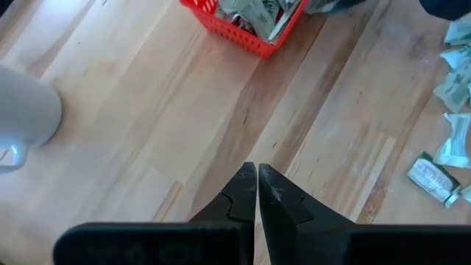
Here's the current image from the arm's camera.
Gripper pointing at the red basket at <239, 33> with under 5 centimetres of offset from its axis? nope
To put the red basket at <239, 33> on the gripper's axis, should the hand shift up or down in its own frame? up
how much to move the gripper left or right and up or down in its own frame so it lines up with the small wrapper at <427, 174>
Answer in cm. 18.9 centimetres right / 6.8 centimetres down
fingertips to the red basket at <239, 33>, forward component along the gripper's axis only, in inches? 6.4 inches
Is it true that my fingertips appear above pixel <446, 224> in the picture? yep
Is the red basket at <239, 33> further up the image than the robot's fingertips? yep
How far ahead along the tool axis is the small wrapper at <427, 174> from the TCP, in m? 0.122 metres
